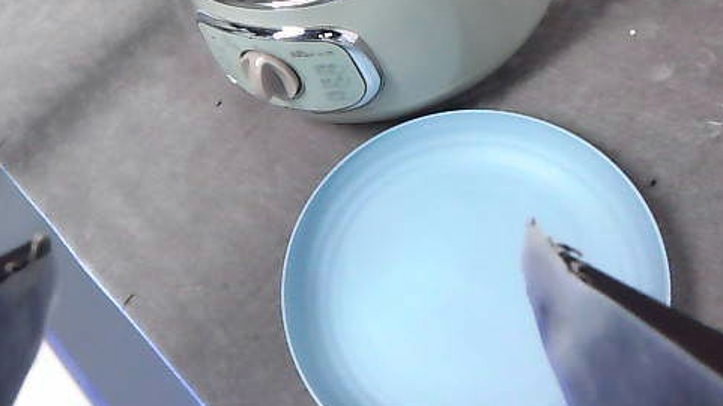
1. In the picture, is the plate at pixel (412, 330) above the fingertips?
no
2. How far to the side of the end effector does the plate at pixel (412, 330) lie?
right: 64 mm
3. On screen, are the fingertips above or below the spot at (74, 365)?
above
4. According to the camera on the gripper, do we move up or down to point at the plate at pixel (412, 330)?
down
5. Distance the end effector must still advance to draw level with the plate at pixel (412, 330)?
about 188 mm
